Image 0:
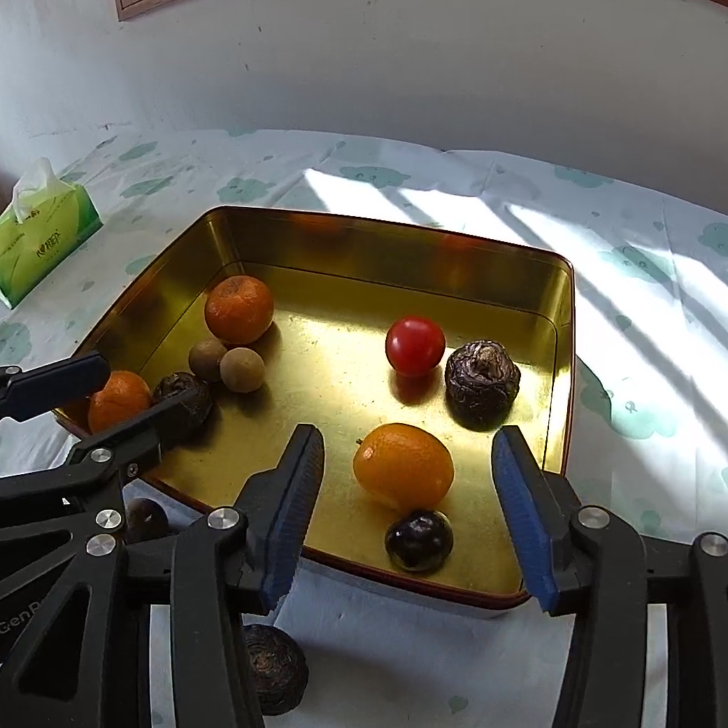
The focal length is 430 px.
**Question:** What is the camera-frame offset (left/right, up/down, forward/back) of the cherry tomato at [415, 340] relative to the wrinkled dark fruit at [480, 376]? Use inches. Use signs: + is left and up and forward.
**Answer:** (1.2, 0.6, 0.5)

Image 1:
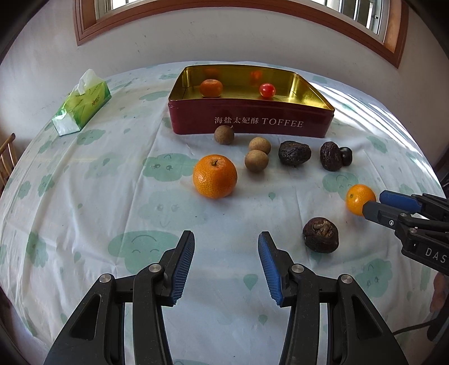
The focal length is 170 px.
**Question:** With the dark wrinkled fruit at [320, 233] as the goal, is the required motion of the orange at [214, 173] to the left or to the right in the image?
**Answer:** right

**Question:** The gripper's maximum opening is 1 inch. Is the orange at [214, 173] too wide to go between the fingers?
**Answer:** yes

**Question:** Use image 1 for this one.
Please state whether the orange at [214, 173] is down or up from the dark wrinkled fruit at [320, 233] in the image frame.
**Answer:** up

